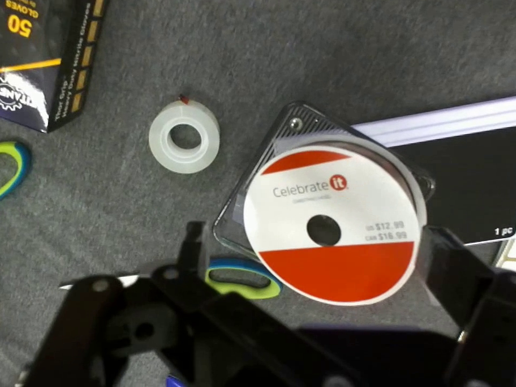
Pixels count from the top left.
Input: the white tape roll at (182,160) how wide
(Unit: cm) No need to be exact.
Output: Looks like 5 cm.
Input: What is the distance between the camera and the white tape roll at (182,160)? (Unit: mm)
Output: I'd estimate 313 mm.
